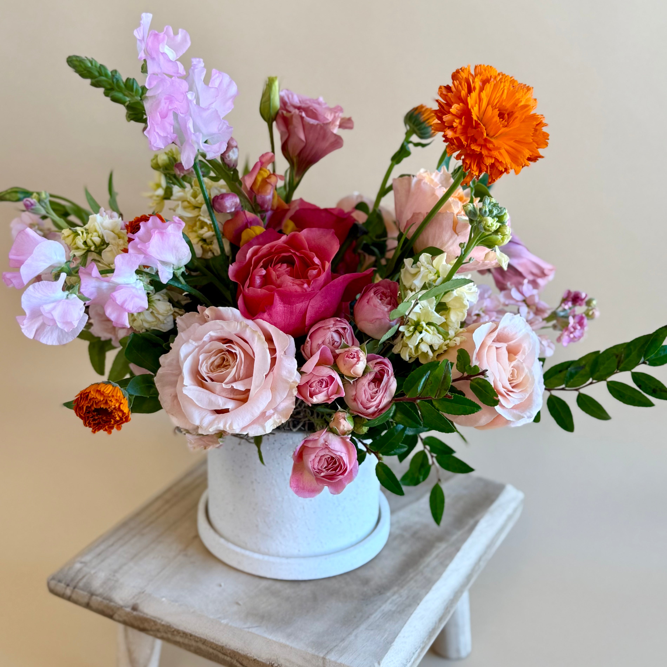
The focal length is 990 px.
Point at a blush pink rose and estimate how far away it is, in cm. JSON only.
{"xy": [227, 374], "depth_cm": 60.1}
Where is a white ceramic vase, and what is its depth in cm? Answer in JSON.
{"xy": [285, 517], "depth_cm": 72.0}
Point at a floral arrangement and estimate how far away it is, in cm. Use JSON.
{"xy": [313, 280], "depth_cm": 61.2}
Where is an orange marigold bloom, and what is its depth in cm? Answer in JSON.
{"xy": [490, 122], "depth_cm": 57.6}
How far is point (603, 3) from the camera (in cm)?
90.4
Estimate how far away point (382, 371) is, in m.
0.610
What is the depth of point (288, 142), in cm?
69.1
